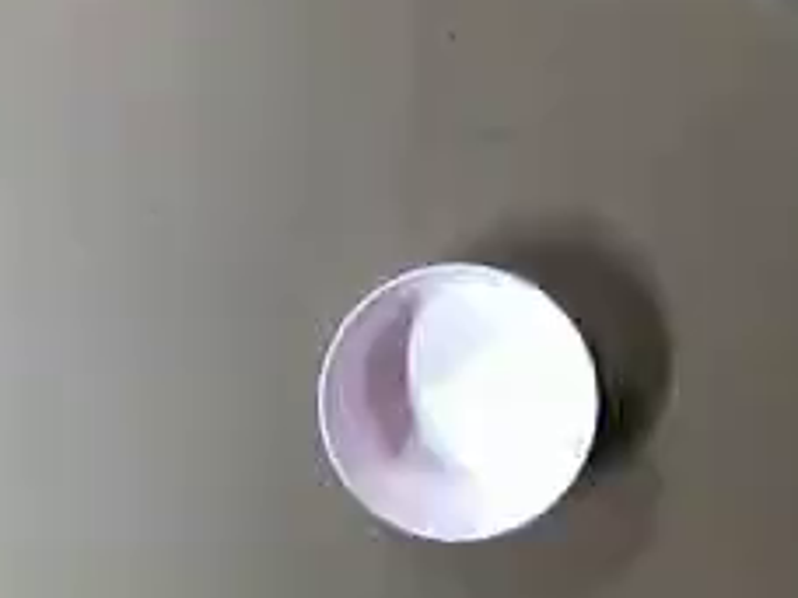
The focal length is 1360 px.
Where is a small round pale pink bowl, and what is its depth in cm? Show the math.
Location: (477, 487)
Edge pixels: (320, 402), (596, 402)
Apparent size = 596 - 320 = 276 px
Physical size ≈ 12.1 cm
Distance from the camera = focal length · physical size / apparent size = 1360 · 12.1 / 276 = 59.6 cm
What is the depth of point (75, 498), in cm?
62.4
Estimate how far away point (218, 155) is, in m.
0.611
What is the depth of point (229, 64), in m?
0.607
